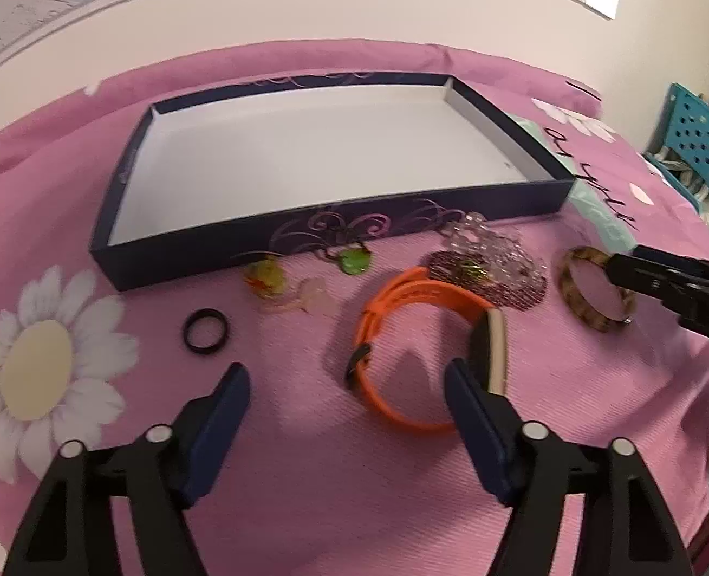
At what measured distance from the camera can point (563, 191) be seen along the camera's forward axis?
18.5 centimetres

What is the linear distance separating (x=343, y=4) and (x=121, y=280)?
36.0cm

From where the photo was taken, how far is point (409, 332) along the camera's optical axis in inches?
5.72

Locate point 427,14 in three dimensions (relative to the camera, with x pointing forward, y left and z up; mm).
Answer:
(298, -92, 333)

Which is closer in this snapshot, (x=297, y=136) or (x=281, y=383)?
(x=281, y=383)

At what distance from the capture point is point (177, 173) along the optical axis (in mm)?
197

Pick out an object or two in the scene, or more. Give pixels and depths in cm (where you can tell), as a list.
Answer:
- blue perforated basket [701,152]
- black ring [205,330]
- dark blue tray box [506,206]: 17.9 cm
- dark red chain [500,289]
- tortoiseshell bangle [595,290]
- orange smartwatch [413,309]: 15.2 cm

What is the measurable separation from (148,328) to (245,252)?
2.36 inches

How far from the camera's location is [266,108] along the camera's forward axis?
251 mm

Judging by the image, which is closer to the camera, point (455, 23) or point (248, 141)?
point (248, 141)

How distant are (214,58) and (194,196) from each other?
22.2cm

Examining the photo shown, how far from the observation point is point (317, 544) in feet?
0.297

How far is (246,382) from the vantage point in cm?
10.8

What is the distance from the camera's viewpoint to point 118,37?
22.1 cm

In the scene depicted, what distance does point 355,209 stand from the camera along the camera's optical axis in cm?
15.1

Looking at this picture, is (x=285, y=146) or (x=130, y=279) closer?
(x=130, y=279)

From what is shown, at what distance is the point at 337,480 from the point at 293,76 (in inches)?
11.67

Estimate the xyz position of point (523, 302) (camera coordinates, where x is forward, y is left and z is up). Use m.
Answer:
(0.156, -0.087, -0.008)
